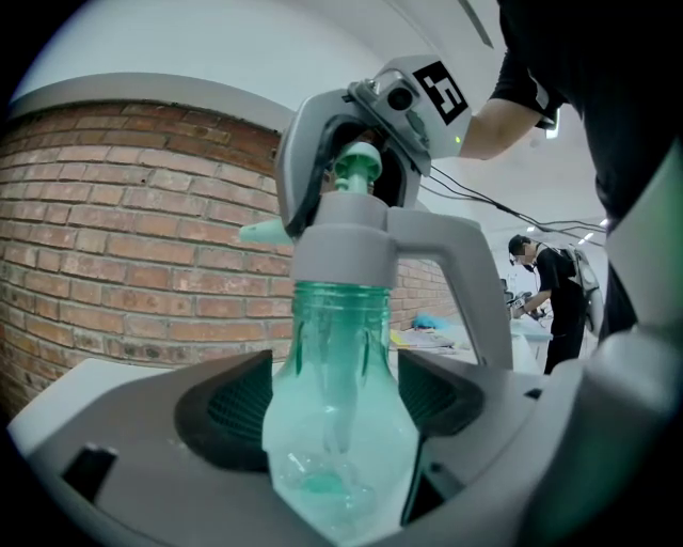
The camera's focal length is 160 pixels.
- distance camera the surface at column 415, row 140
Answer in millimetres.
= 118
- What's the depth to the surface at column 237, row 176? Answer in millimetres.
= 361
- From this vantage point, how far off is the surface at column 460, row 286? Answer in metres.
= 0.097
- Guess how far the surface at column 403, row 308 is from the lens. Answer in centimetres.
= 83.5
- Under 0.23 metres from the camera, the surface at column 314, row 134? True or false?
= True.
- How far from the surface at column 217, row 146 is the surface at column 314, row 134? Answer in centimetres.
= 47.4
